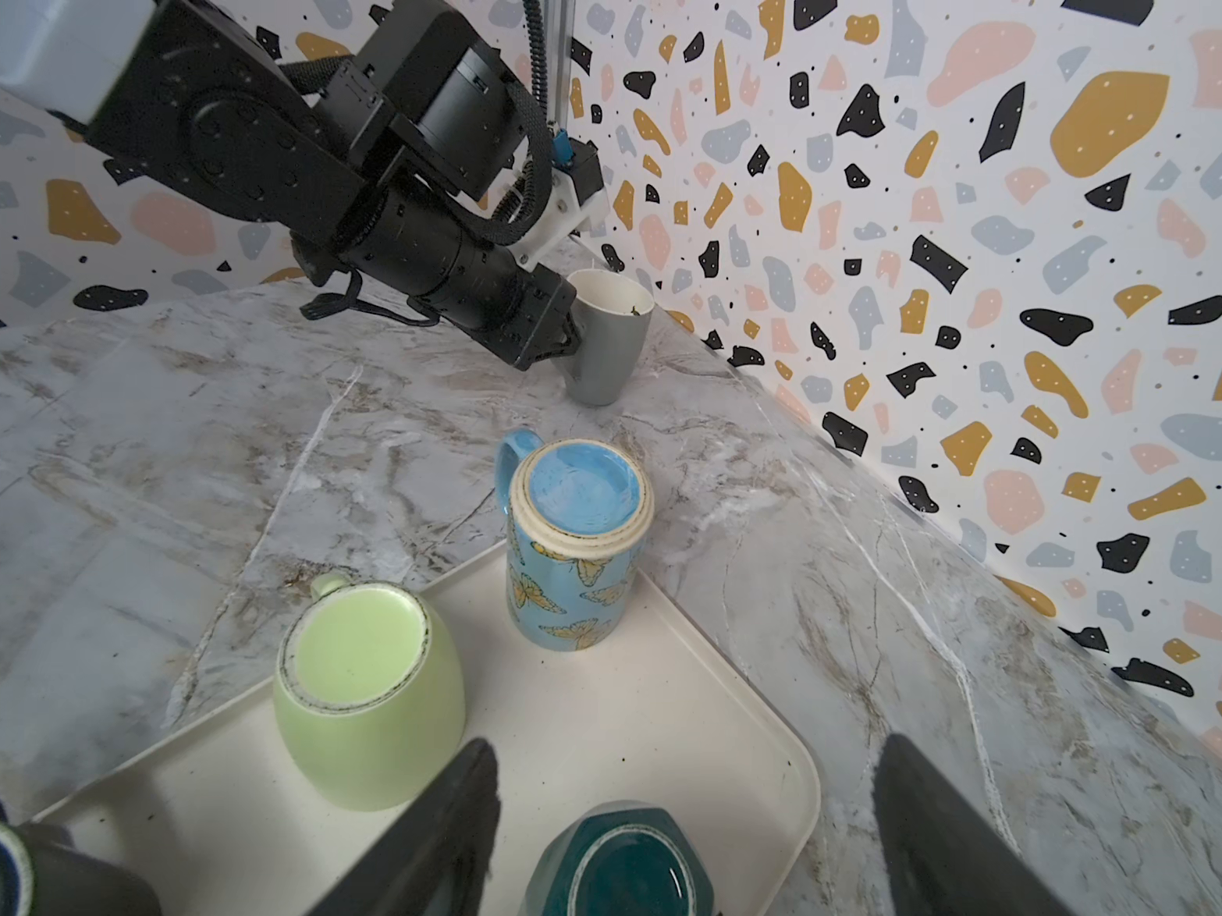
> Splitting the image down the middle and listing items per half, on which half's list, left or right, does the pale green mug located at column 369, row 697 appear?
left
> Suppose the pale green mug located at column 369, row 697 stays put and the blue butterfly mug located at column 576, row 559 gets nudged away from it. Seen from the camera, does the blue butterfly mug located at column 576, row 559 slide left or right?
right
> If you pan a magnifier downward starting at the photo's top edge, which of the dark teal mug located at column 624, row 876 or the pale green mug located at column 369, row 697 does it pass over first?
the pale green mug
